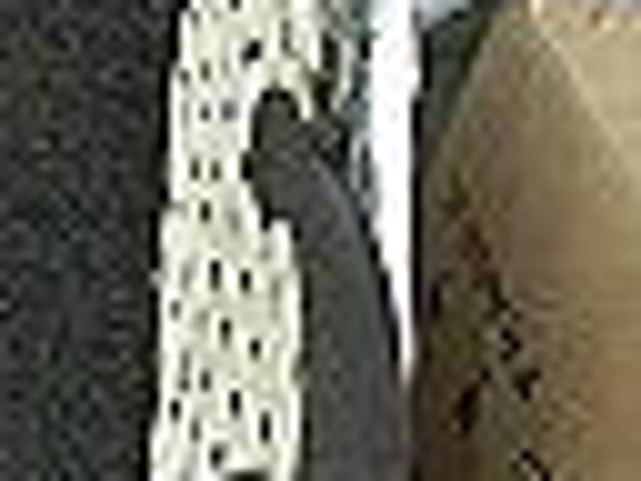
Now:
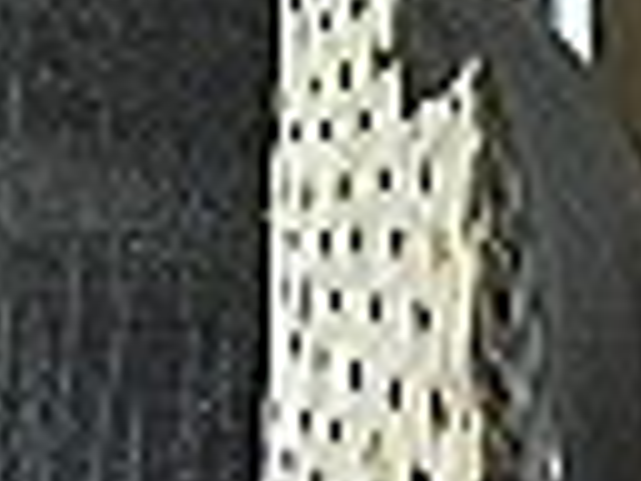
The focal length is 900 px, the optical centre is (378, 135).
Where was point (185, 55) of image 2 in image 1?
[58, 320]
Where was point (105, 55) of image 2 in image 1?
out of view
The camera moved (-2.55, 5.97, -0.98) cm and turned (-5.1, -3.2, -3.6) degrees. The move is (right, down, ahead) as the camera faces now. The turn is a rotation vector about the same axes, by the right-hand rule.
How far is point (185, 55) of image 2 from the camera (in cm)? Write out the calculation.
In image 1: (58, 320)
Lens distortion: small
Corrected for the turn = (58, 320) rotated by (5.1, 3.2, 3.6) degrees = (109, 217)
Disparity in y = 217 - 55 = 162 px
Pixels from centre = 217 - 135 = 82 px
Depth = (focal length * move down - pixels from centre * move ahead) / disparity = (900 * 5.97 - 82 * (-0.98)) / 162 = (5373 - (-80.36)) / 162 = 5453.36 / 162 = 33.7 cm
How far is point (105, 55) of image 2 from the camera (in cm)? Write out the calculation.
In image 1: out of view, so can't triangulate
Depth ≈ 32.4 cm
